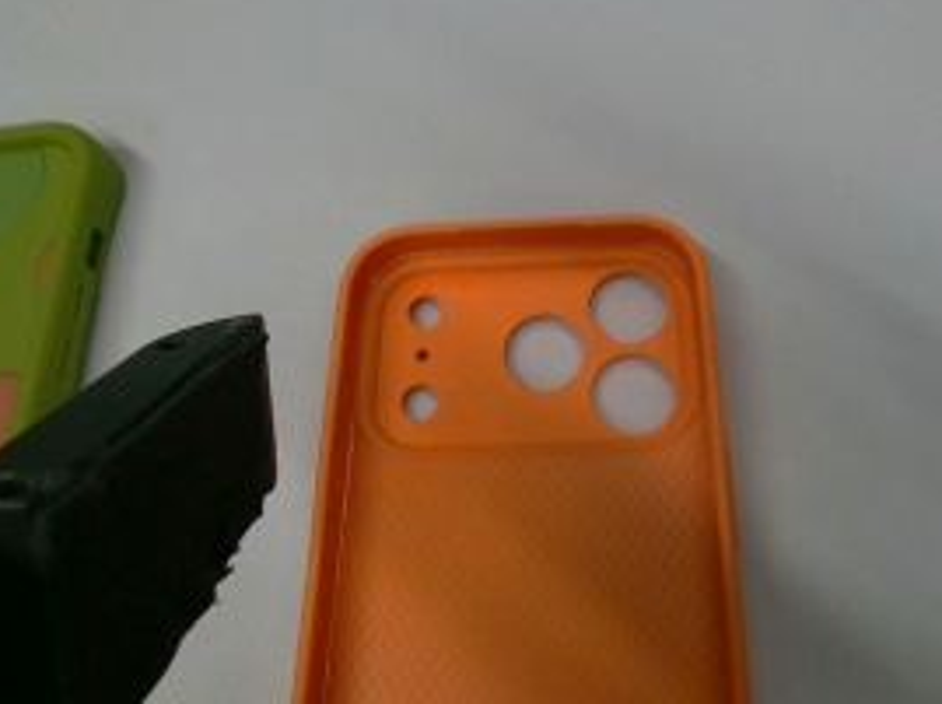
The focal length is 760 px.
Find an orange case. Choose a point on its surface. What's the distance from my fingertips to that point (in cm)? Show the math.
Where the fingertips would meet: at (623, 328), depth ≈ 11.2 cm
Orange case: at (523, 572), depth ≈ 13.9 cm
Ahead = object depth − fingertip depth = 13.9 − 11.2 = 2.7 cm
Right of the fingertips ≈ -1.6 cm
Down from the fingertips ≈ 4.6 cm
Distance = √(ahead² + right² + down²) = √(2.7² + (-1.6)² + 4.6²) = 5.6 cm
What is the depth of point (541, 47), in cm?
19.8
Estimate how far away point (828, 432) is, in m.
0.15
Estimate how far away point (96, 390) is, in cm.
7.1
